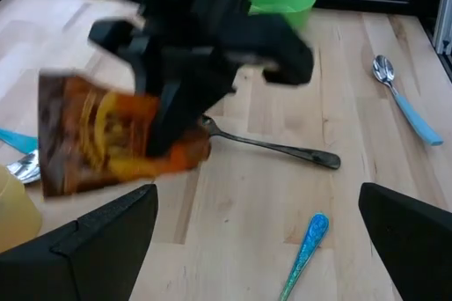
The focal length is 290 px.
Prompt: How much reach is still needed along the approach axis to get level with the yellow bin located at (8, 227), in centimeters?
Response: 7.9 centimeters

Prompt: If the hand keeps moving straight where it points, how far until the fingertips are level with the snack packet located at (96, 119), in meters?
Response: 0.070 meters

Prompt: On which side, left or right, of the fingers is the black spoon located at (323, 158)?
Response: right

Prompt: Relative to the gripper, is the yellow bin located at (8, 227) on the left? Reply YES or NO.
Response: YES

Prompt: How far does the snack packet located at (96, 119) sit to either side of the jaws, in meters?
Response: left: 0.093 meters

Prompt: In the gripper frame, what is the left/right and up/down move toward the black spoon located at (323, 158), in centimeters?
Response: right: 8.5 centimeters, down: 6.2 centimeters

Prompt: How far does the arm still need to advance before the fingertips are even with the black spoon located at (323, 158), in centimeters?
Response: 18.4 centimeters

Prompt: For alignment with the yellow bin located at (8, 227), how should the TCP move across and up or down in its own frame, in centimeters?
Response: left: 17.7 centimeters, down: 7.4 centimeters

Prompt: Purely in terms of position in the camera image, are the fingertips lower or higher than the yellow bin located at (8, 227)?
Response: higher

